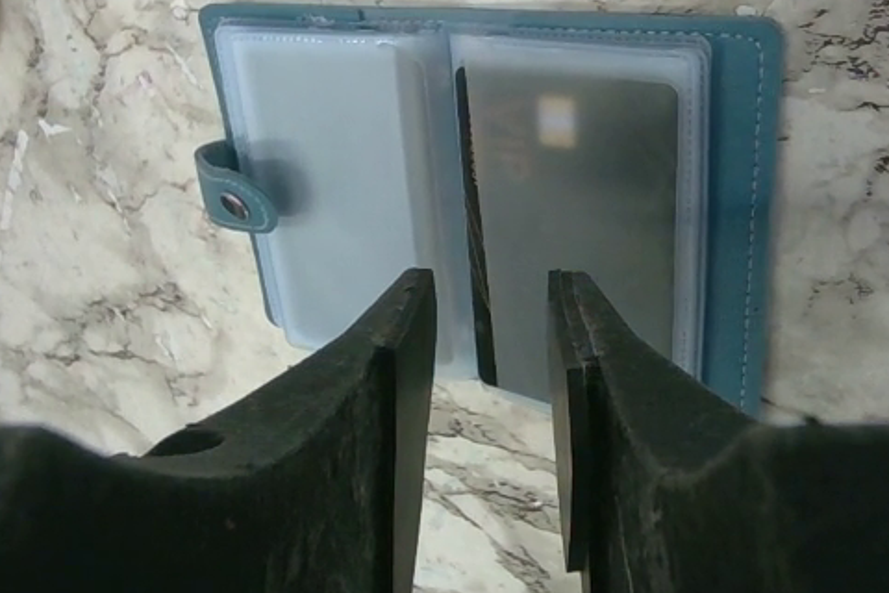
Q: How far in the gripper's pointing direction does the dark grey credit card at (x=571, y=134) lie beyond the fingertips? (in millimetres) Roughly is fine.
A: Approx. 39 millimeters.
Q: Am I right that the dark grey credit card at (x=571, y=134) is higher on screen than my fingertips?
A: Yes.
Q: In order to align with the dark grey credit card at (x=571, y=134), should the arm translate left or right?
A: Right.
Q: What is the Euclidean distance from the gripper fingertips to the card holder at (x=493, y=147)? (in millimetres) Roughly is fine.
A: Approx. 45 millimeters.
